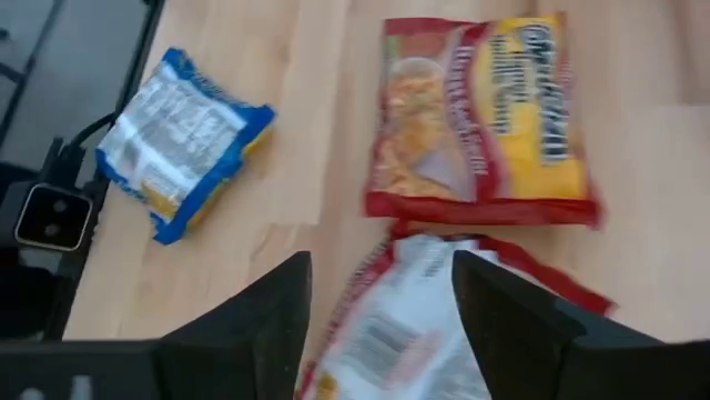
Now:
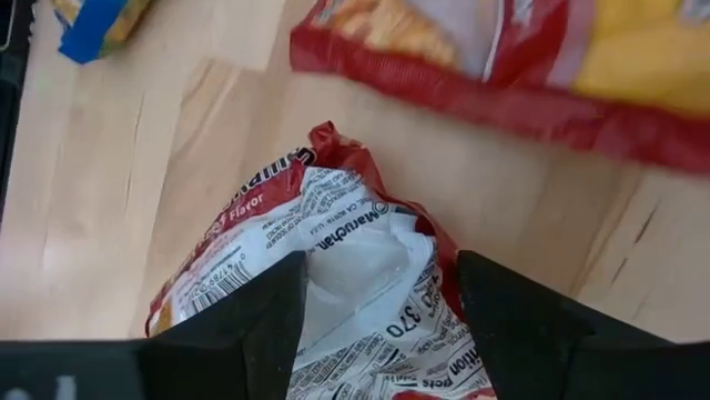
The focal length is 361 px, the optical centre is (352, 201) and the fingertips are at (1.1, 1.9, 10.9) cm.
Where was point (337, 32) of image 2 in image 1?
[387, 192]
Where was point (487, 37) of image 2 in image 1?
[467, 183]
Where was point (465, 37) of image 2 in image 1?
[455, 185]
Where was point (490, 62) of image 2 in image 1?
[472, 194]
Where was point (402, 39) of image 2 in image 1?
[422, 191]
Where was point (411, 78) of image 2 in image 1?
[432, 207]
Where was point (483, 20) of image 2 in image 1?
[462, 176]
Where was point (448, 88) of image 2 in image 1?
[452, 209]
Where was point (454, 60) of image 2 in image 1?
[453, 196]
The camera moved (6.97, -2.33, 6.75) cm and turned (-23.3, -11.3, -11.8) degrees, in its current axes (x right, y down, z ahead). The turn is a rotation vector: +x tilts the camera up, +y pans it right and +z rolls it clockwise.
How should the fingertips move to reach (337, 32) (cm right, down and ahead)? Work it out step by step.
Match in image 1: (387, 192)
Lens distortion: small
With the camera's turn undone = (387, 192) rotated by (23.3, 11.3, 11.8) degrees = (487, 49)
Parallax in x = 487 - 337 = 150 px
Pixels from centre = 487 - 352 = 135 px
Depth = (focal length * move right - pixels from centre * move ahead) / parallax = (361 * 6.97 - 135 * 6.75) / 150 = (2516.17 - 911.25) / 150 = 1604.92 / 150 = 10.7 cm
Right of the camera = (x - centre x) * depth / focal length = (337 - 352) * 10.7 / 361 = -0.4 cm
Down from the camera = (y - centre y) * depth / focal length = (32 - 201) * 10.7 / 361 = -5.0 cm
Offset = (right, down, depth) - fingertips = (-0.4, -5.0, 10.7) - (1.1, 1.9, 10.9) = (-1.5, -6.9, -0.2) cm
Is that point where the fingertips would close? no
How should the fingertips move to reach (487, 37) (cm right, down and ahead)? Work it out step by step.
Match in image 1: (467, 183)
Lens distortion: small
With the camera's turn undone = (467, 183) rotated by (23.3, 11.3, 11.8) degrees = (588, 54)
Parallax in x = 588 - 487 = 101 px
Pixels from centre = 588 - 352 = 236 px
Depth = (focal length * move right - pixels from centre * move ahead) / parallax = (361 * 6.97 - 236 * 6.75) / 101 = (2516.17 - 1593) / 101 = 923.17 / 101 = 9.1 cm
Right of the camera = (x - centre x) * depth / focal length = (487 - 352) * 9.1 / 361 = 3.4 cm
Down from the camera = (y - centre y) * depth / focal length = (37 - 201) * 9.1 / 361 = -4.1 cm
Offset = (right, down, depth) - fingertips = (3.4, -4.1, 9.1) - (1.1, 1.9, 10.9) = (2.3, -6.0, -1.8) cm
Is that point where the fingertips would close? no
